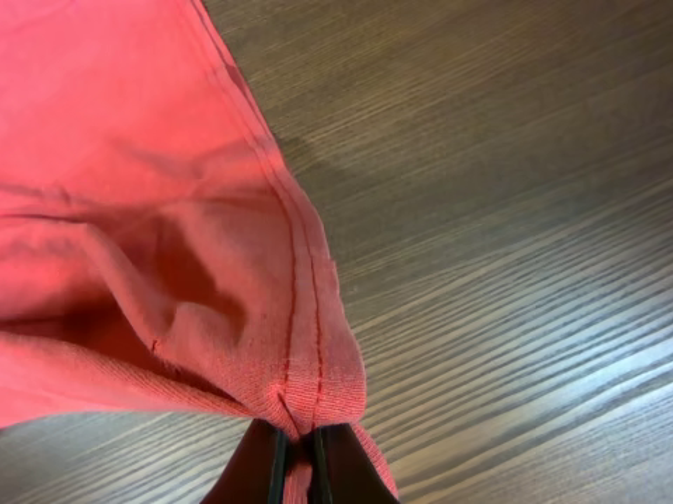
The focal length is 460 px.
the spot at pixel (31, 322) distance to camera (inches): 12.4
the spot at pixel (27, 331) to the spot at pixel (595, 342) straight line (inches): 16.4
the spot at pixel (27, 331) distance from viewpoint (inches): 12.3
the spot at pixel (593, 245) depth from viewpoint (inches): 13.6
the spot at pixel (311, 203) camera distance (inches): 13.1
3D dist the spot at pixel (560, 269) to the spot at pixel (375, 310) (inches): 5.5
distance the spot at pixel (593, 245) to the spot at pixel (31, 322) (inches): 16.3
distance camera to the spot at pixel (375, 310) (inches): 13.4
